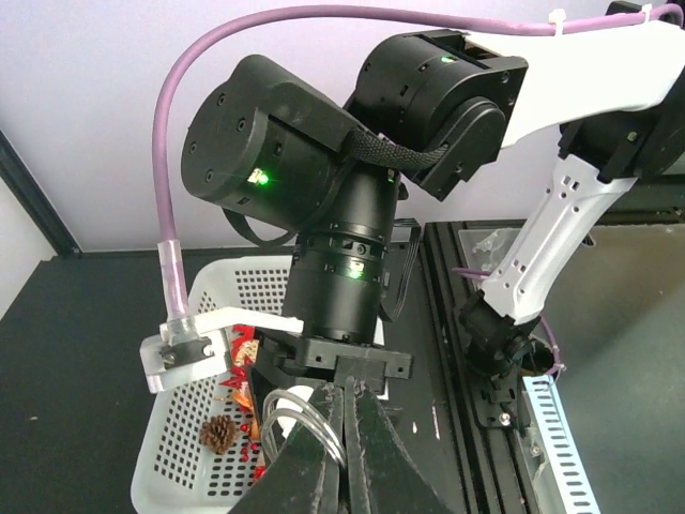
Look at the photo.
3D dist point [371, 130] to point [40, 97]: 0.65m
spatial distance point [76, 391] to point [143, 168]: 0.38m
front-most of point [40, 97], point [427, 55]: Point [427, 55]
